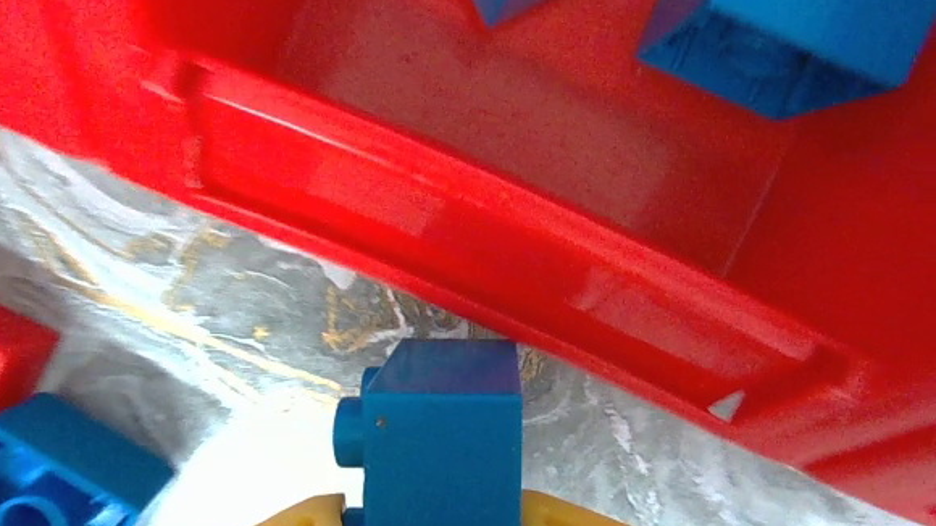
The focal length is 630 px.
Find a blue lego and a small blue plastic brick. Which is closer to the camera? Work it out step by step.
Blue lego: pixel (431, 428), depth ≈ 7.4 cm
Small blue plastic brick: pixel (49, 491), depth ≈ 11.4 cm
Comparison: 7.4 < 11.4
Answer: blue lego
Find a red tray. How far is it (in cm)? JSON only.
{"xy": [284, 65], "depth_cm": 12.0}
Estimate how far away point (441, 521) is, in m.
0.07
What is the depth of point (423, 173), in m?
0.08
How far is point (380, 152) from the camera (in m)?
0.08
